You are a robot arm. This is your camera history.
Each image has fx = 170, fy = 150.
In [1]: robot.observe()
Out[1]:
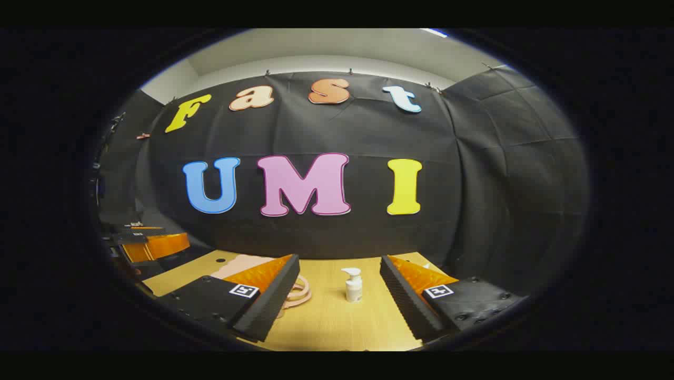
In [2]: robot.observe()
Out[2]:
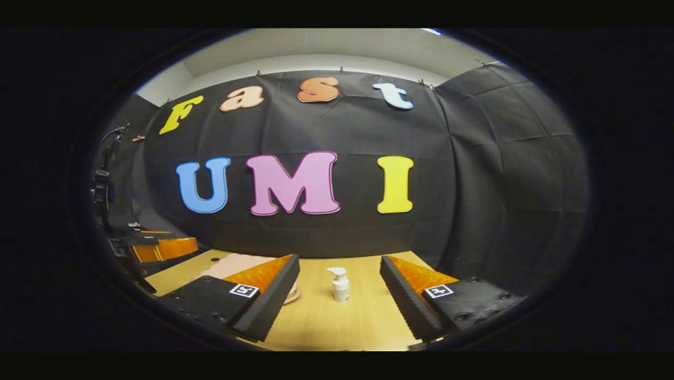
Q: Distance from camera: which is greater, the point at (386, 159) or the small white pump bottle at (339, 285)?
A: point at (386, 159)
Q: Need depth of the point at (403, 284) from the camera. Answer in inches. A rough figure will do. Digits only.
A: 3
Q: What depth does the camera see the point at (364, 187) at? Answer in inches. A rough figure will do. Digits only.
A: 27
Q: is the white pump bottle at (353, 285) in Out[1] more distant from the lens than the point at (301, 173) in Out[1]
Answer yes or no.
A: no
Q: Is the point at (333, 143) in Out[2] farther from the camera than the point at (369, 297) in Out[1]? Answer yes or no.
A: yes
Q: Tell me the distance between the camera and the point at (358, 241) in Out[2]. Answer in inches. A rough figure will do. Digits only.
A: 28
